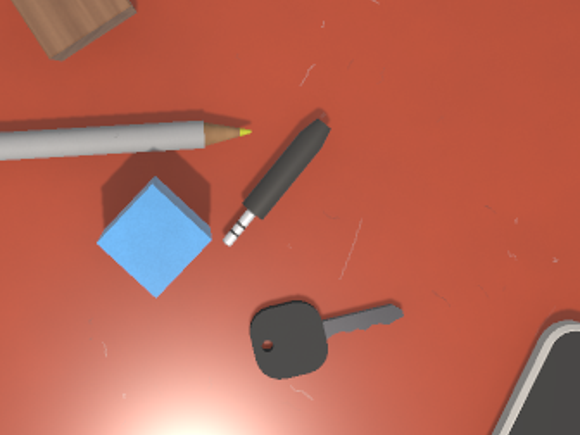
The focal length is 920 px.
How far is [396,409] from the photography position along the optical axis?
329 millimetres

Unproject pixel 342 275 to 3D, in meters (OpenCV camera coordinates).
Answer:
(0.018, 0.020, 0.320)

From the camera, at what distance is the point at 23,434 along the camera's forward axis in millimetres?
316

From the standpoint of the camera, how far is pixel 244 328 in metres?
0.319

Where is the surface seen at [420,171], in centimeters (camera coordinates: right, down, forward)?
(4.4, -1.6, 31.8)

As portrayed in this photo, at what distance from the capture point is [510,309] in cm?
32.8

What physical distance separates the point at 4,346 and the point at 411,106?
0.529ft

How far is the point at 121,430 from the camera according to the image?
0.320 meters

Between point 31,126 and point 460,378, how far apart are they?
0.560 ft

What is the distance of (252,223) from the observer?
1.031 feet

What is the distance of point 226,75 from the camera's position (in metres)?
0.306

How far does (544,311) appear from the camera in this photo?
0.330 meters
